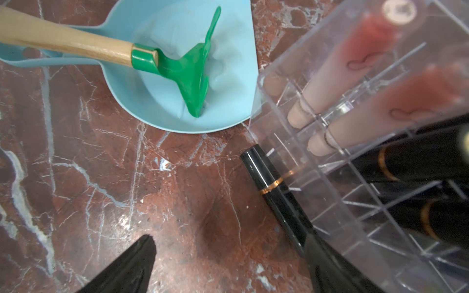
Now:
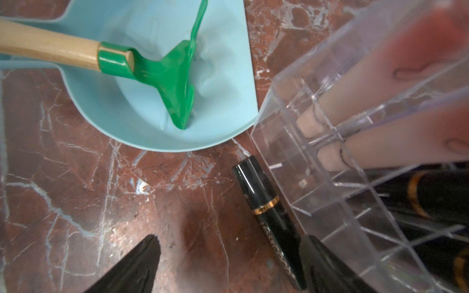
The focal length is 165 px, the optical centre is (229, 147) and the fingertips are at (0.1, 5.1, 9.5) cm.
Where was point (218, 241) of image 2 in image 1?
[231, 209]
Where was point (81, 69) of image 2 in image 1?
[117, 65]
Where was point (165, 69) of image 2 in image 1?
[182, 67]
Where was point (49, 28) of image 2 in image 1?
[95, 33]
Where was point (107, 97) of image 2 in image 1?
[135, 90]
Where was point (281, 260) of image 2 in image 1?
[286, 229]
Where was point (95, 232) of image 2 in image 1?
[126, 203]
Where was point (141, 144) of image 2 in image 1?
[164, 126]
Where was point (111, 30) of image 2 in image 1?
[139, 35]
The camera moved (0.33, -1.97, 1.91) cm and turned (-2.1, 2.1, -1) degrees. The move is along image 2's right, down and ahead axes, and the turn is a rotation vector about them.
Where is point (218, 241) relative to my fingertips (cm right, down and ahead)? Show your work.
Same point in image 1: (231, 209)
Lens distortion: small
With the camera's turn undone = (231, 209) rotated by (2.1, -2.1, 1) degrees = (224, 202)
Shift in y = 202 - 241 = -39 px
Pixels from centre = 202 - 147 = 55 px
Depth = (focal length * move down - pixels from centre * move ahead) / shift = (165 * (-1.97) - 55 * 1.91) / (-39) = (-325.05 - 105.05) / (-39) = -430.1 / (-39) = 11.0 cm
Right of the camera: about -0.7 cm
Down from the camera: about 5.8 cm
From the fingertips = (right, down, depth) - fingertips = (-0.7, 5.8, 11.0) - (0.1, 5.1, 9.5) = (-0.8, 0.7, 1.5) cm
Would closing now pinch that exact spot? maybe
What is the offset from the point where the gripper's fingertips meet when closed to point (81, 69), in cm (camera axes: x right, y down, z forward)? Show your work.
Same point in image 1: (117, 65)
Lens distortion: small
With the camera's turn undone = (117, 65) rotated by (2.1, -2.1, 1) degrees = (107, 53)
Shift in x = 107 - 81 = 26 px
Pixels from centre = 107 - 229 = -122 px
Depth = (focal length * move right - pixels from centre * move ahead) / shift = (165 * 0.33 - (-122) * 1.91) / 26 = (54.45 - (-233.02)) / 26 = 287.47 / 26 = 11.1 cm
Right of the camera: about -10.0 cm
Down from the camera: about -4.9 cm
From the fingertips = (right, down, depth) - fingertips = (-10.0, -4.9, 11.1) - (0.1, 5.1, 9.5) = (-10.1, -10.0, 1.6) cm
Would closing now pinch that exact spot? no
